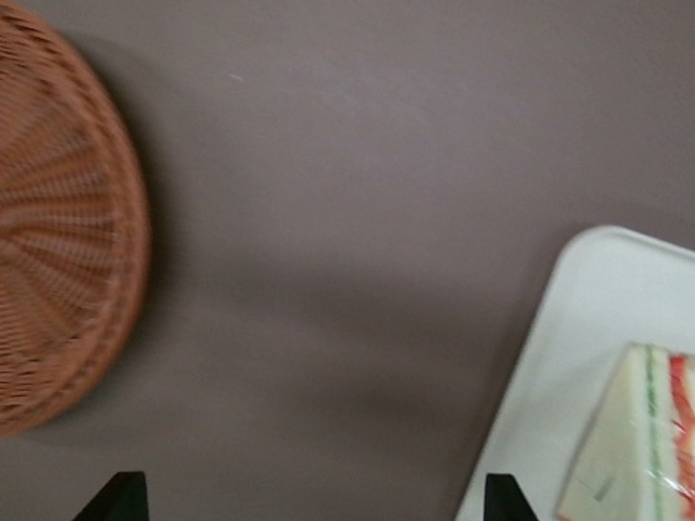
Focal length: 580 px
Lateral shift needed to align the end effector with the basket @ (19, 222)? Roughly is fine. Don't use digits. Left twenty-two centimetres.
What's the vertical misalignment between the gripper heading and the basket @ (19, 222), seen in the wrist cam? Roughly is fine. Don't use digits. Up six centimetres.
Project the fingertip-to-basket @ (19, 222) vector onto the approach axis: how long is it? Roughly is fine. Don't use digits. Twenty-four centimetres.
